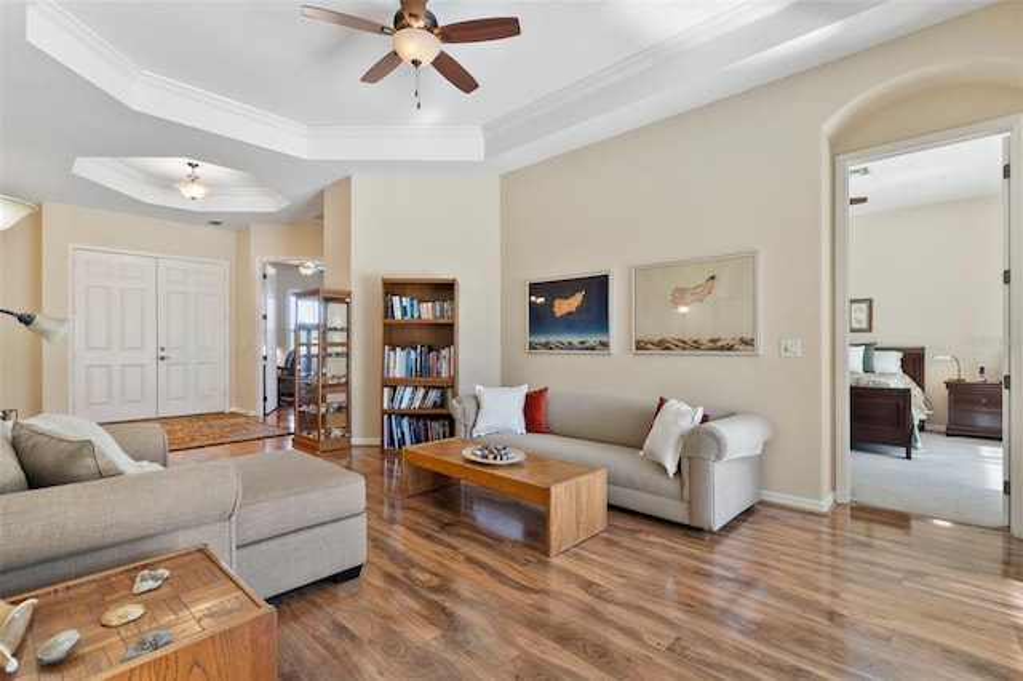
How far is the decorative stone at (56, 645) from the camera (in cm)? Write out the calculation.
Edge pixels: (39, 664), (78, 630)
Actual size ≈ 11.7 cm
Size in the image = √((78 − 39)² + (664 − 630)²) = 52 px
Focal length ≈ 470 px
Depth = focal length × actual size ÷ size in the image = 470 × 11.7 ÷ 52 = 105.8 cm
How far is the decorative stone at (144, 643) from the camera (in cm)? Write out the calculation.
Edge pixels: (122, 657), (173, 636)
Actual size ≈ 13.1 cm
Size in the image = √((173 − 122)² + (657 − 636)²) = 55 px
Depth = focal length × actual size ÷ size in the image = 470 × 13.1 ÷ 55 = 111.9 cm
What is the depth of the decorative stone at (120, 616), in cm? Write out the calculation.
Edge pixels: (100, 622), (145, 607)
Actual size ≈ 12.3 cm
Size in the image = √((145 − 100)² + (622 − 607)²) = 47 px
Depth = focal length × actual size ÷ size in the image = 470 × 12.3 ÷ 47 = 123.0 cm
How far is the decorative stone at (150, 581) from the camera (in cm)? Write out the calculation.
Edge pixels: (132, 585), (170, 575)
Actual size ≈ 11.4 cm
Size in the image = √((170 − 132)² + (585 − 575)²) = 39 px
Depth = focal length × actual size ÷ size in the image = 470 × 11.4 ÷ 39 = 137.4 cm
